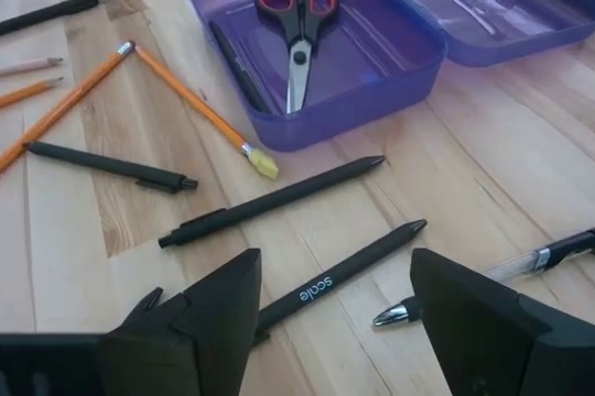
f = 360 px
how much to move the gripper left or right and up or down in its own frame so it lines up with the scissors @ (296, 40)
Left: 18 millimetres, up: 76 millimetres.
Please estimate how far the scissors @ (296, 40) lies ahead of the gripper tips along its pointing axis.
About 223 millimetres.
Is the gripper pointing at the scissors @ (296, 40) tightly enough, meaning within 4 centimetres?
No.
